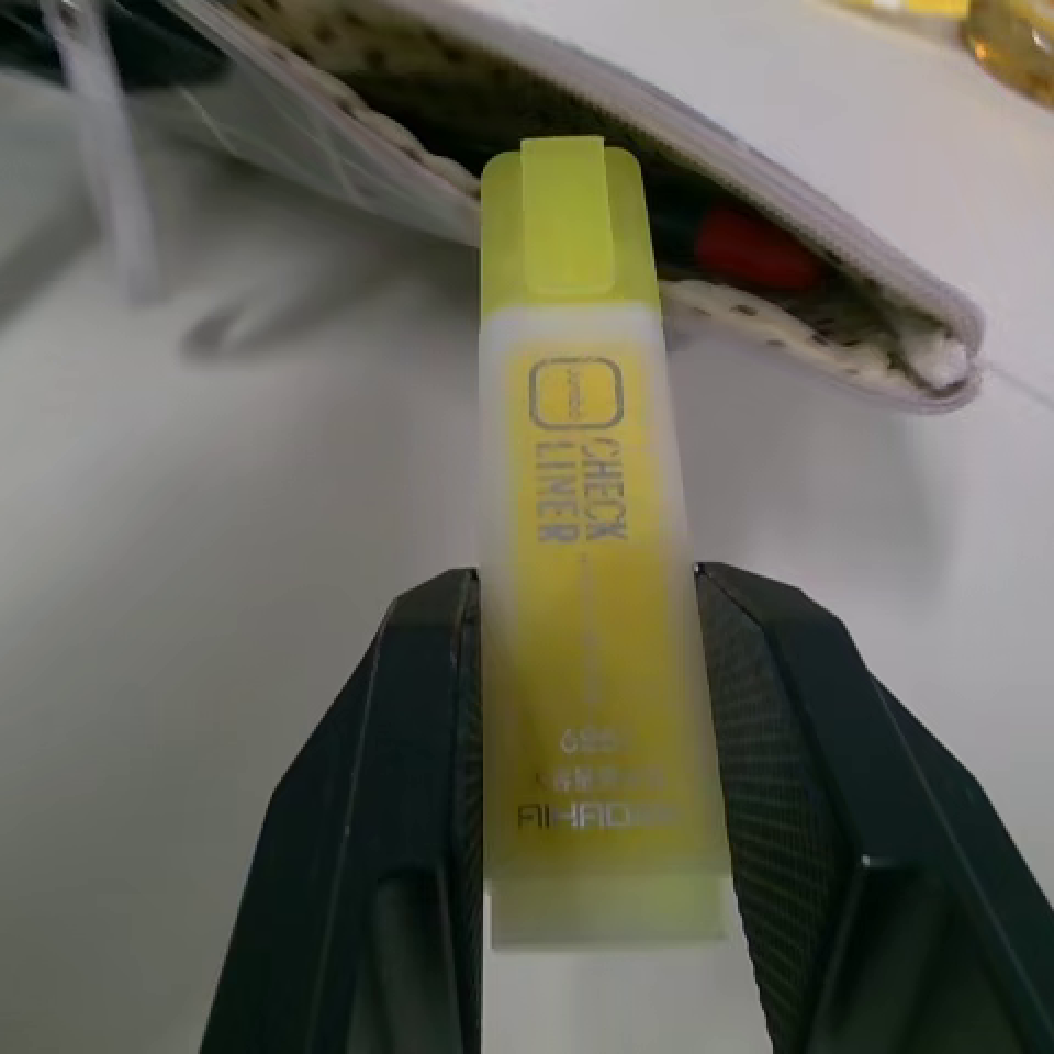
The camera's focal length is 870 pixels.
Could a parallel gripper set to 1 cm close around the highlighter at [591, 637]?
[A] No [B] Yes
A
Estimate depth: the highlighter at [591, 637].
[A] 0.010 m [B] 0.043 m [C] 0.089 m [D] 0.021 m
C
